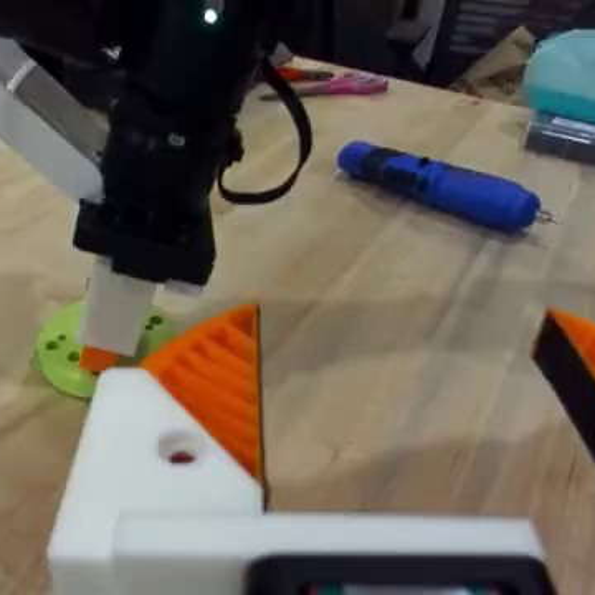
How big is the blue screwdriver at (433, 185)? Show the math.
Physical size: about 22.9 cm
Endpoints: (337, 157), (555, 220)
Apparent size = sqrt((555 - 337)^2 + (220 - 157)^2) = 227 px
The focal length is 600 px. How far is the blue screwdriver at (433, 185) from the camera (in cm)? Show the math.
Depth = focal length * physical size / apparent size = 600 * 22.9 / 227 = 60.5 cm
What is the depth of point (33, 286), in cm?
47.3
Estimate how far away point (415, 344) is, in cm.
44.4
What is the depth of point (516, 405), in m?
0.40
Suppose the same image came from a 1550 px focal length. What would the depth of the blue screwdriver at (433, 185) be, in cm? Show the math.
Depth = focal length * physical size / apparent size = 1550 * 22.9 / 227 = 156.4 cm
